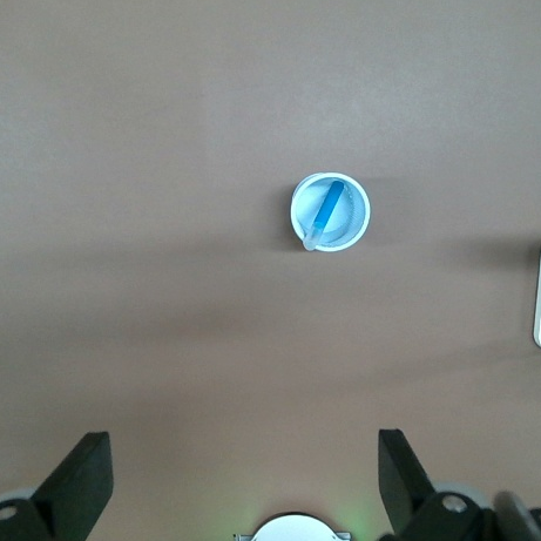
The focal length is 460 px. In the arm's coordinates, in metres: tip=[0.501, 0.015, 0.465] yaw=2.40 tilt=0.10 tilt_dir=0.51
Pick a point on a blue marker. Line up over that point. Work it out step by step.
Blue marker: pixel (315, 232)
Spot straight below the gripper: (274, 244)
Error right in the image ≈ 0.049 m
Error up in the image ≈ 0.026 m
Image right, in the arm's axes = (cos(yaw), sin(yaw)) = (cos(2.40), sin(2.40)) = (-0.737, 0.675)
Image up, in the arm's axes = (-sin(yaw), cos(yaw)) = (-0.675, -0.737)
Move = error right × image right + error up × image up = 0.049 × (-0.737, 0.675) + 0.026 × (-0.675, -0.737) = (-0.054, 0.014) m
Goal = tip + move = (0.501, 0.015) + (-0.054, 0.014) = (0.447, 0.029) m
Distance to move = √((-0.054)² + 0.014²) = 0.056 m
Lined up already (within 0.02 m)? 0.056 ≥ 0.02, so no
